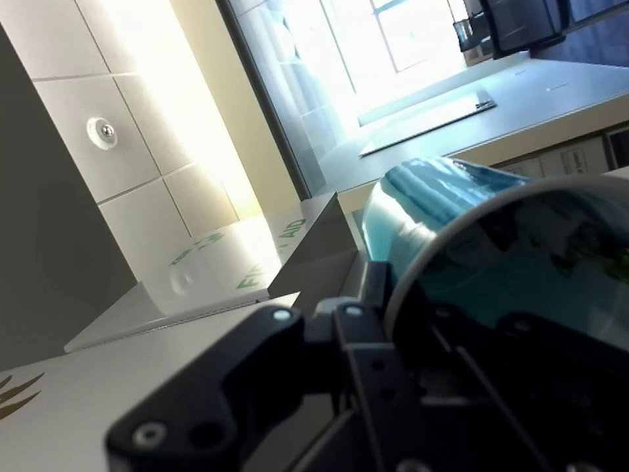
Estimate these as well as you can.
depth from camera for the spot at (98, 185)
around 239.5 cm
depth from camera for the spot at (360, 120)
around 518.0 cm
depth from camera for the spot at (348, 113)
around 498.7 cm
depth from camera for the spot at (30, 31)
around 220.6 cm
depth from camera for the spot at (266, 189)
around 348.0 cm
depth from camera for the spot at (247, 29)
around 334.4 cm
